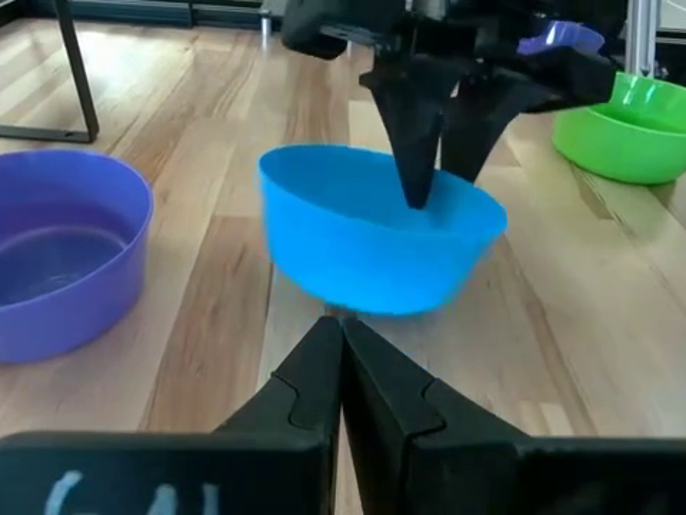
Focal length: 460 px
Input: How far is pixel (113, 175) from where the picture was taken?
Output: ~9.0 in.
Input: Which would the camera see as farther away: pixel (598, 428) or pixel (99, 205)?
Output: Pixel (99, 205).
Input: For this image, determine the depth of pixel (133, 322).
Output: ~8.2 in.
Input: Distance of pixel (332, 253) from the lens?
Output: ~7.0 in.
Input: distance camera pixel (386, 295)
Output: ~7.4 in.
